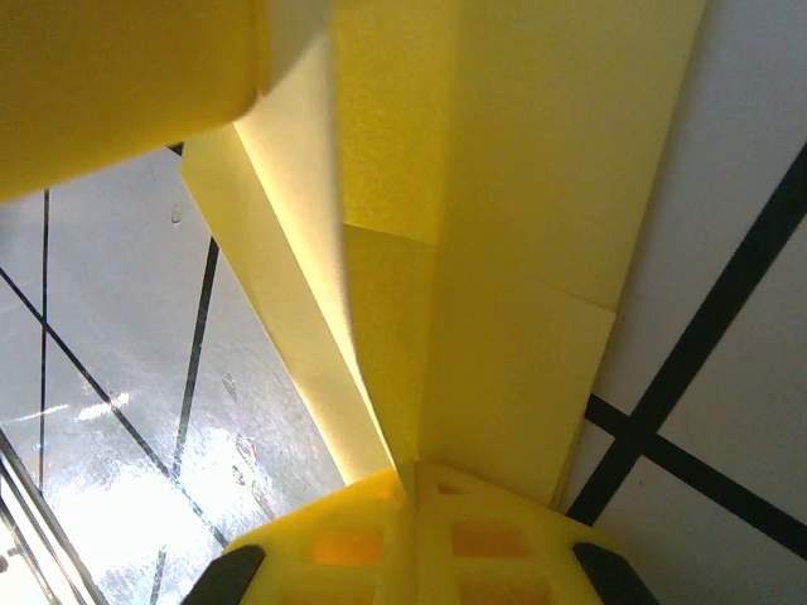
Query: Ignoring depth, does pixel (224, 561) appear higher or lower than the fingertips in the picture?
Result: Pixel (224, 561) is lower in the picture.
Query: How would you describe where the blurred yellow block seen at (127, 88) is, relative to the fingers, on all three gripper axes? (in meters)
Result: 0.026 m left, 0.070 m up and 0.021 m back to reach the blurred yellow block seen at (127, 88).
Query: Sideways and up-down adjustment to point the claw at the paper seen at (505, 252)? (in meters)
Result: Slide 0.013 m right and 0.046 m up.
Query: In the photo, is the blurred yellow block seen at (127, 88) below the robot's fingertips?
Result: No.
